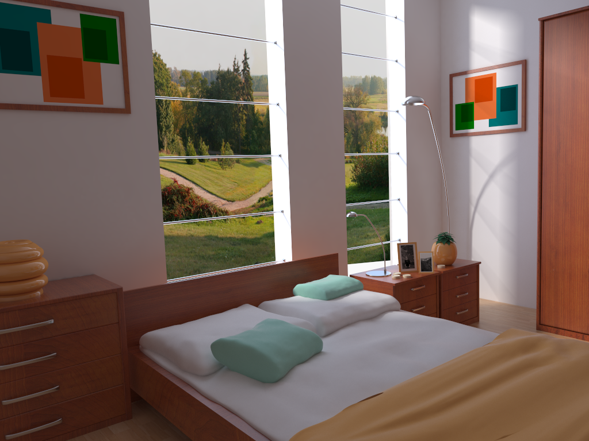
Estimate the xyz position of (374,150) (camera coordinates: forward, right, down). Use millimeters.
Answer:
(6005, 938, -823)

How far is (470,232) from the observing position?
4208 millimetres

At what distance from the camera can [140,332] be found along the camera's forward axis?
252cm

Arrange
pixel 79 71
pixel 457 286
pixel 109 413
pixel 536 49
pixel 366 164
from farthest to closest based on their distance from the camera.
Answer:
pixel 366 164 > pixel 536 49 > pixel 457 286 > pixel 79 71 > pixel 109 413

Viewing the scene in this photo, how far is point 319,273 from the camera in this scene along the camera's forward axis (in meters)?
3.23

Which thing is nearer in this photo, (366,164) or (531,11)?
(531,11)

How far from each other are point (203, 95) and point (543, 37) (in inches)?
126

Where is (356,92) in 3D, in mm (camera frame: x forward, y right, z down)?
(5880, 719, -1475)

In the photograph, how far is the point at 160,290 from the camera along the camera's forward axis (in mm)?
2575

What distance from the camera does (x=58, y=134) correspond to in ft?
8.11

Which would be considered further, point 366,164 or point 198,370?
point 366,164

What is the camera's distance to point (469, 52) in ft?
13.4

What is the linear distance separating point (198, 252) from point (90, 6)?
309cm

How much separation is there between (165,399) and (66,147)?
4.27 ft

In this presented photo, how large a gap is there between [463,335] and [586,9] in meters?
2.06

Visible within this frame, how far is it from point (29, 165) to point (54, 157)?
4.7 inches

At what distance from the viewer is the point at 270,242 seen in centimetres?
566

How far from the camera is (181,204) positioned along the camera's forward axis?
514cm

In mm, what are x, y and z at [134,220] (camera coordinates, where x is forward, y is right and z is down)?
(2729, -854, 2)

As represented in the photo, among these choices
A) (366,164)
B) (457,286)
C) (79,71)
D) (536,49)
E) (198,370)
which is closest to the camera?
(198,370)

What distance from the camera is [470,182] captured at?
4.17m

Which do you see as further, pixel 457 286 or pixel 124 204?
pixel 457 286

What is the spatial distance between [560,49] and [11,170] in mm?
3114
